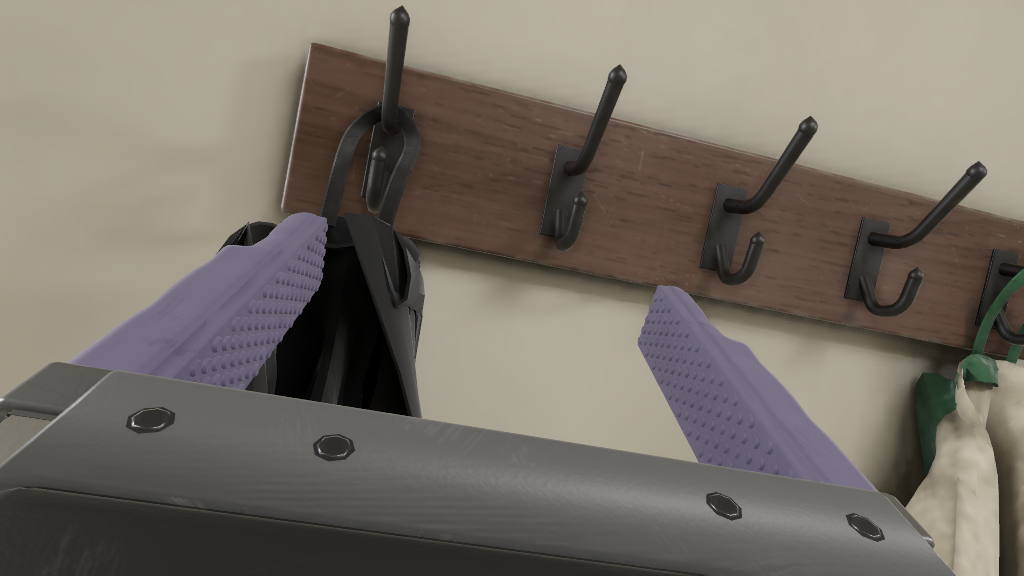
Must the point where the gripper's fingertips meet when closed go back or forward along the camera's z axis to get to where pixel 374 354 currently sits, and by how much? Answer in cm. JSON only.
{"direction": "forward", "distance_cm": 10.9}

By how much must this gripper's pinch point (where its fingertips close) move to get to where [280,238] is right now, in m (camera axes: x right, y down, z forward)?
(-0.056, -0.012, -0.037)

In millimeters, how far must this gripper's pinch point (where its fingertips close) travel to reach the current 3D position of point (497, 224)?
159

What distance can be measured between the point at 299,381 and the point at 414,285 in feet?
0.31

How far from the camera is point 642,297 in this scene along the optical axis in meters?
0.38

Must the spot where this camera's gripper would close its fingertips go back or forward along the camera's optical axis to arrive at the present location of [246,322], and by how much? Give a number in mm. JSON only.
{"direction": "back", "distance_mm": 70}

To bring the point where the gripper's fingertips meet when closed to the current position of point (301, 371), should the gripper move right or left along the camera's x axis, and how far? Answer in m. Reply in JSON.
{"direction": "left", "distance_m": 0.105}

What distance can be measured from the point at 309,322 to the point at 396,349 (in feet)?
0.22

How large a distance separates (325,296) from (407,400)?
2.63 inches

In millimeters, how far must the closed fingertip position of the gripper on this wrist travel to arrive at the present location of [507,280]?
179

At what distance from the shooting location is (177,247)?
1.088ft

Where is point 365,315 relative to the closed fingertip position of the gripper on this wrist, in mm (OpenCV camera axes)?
(-65, 15, 85)

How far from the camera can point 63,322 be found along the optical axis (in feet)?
1.07

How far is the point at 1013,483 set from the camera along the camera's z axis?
1.187 feet

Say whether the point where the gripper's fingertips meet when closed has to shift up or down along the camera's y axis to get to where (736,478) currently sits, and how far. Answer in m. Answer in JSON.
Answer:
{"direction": "down", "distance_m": 0.028}

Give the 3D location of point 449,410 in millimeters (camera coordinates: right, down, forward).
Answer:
(-42, 82, 366)

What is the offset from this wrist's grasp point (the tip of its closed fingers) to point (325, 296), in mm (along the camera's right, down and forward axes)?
(-84, 5, 83)

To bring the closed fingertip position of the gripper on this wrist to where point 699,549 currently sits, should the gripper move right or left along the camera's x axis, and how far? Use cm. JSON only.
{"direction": "right", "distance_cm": 2.9}

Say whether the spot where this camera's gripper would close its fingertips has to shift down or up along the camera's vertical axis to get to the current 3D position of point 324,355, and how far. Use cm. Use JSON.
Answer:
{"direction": "down", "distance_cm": 3.2}

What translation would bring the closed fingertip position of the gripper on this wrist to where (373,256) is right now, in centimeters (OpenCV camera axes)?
(-5.3, -1.2, 5.3)
